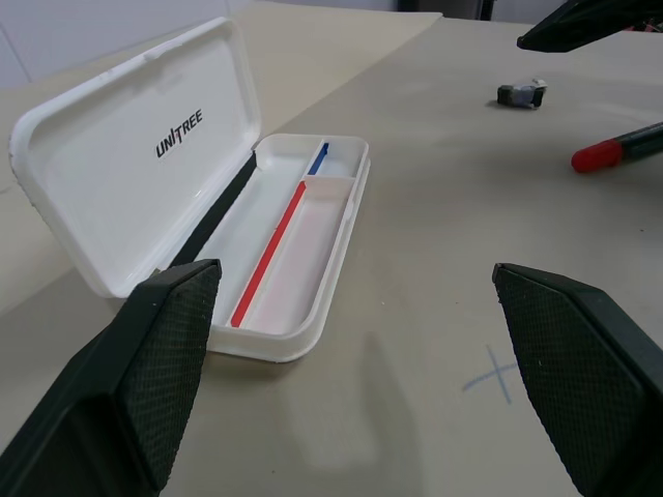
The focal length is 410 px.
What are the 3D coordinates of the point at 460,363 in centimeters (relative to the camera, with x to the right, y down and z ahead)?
(5.7, 4.9, 17.9)

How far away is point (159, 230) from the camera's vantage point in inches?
8.56

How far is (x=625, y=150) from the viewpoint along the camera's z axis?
0.950 feet

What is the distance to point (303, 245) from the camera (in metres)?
0.246

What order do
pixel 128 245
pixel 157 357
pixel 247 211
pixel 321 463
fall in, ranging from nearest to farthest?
pixel 157 357, pixel 321 463, pixel 128 245, pixel 247 211

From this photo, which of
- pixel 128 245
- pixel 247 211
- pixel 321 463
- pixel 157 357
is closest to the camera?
pixel 157 357

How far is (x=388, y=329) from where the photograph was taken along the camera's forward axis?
0.194 metres

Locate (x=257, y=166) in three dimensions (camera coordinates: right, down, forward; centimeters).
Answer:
(-5.7, -6.6, 32.0)

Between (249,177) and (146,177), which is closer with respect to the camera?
(146,177)

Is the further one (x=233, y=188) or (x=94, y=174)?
(x=233, y=188)

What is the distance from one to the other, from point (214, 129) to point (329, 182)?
0.270 feet

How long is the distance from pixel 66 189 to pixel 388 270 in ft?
0.506

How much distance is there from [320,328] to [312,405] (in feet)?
0.111

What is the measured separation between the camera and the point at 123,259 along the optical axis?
19.2 cm

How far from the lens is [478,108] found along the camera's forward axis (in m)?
0.407

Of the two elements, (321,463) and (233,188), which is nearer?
(321,463)

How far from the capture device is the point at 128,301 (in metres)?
0.072

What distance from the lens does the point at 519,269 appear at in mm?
96

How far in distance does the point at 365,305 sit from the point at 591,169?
0.211 meters

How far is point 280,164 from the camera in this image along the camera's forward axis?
1.081 feet

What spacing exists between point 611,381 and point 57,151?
0.180 metres

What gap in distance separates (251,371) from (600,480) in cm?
14.1

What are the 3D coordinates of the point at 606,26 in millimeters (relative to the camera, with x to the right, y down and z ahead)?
(152, -124, 222)
